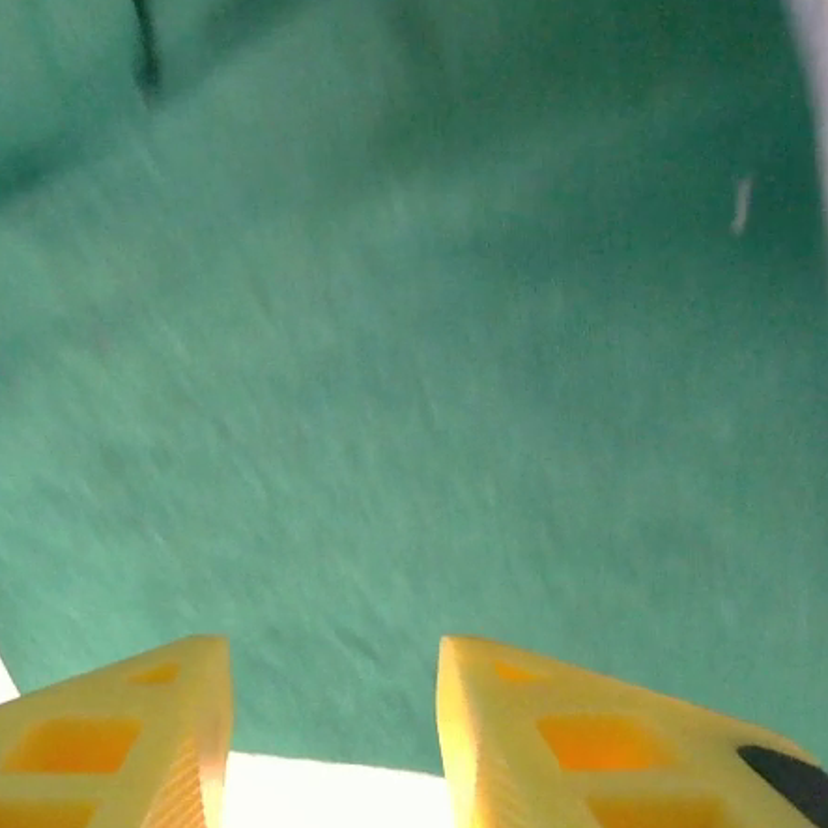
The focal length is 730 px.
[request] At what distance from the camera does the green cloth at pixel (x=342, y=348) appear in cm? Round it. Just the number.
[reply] 18
